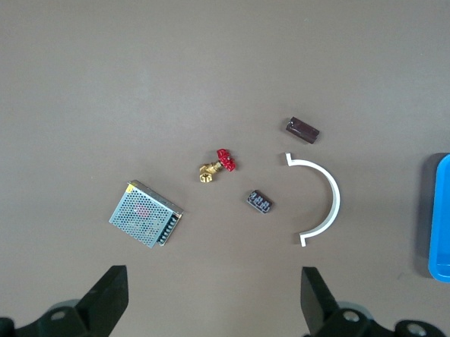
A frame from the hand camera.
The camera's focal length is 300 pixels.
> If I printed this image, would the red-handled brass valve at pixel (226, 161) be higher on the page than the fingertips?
Yes.
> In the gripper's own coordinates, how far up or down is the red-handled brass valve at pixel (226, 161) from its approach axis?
The gripper should go 5 cm up.
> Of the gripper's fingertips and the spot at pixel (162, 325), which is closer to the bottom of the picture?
The spot at pixel (162, 325) is closer to the bottom edge than the gripper's fingertips.
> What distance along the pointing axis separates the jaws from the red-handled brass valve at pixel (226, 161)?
It's 42 cm.
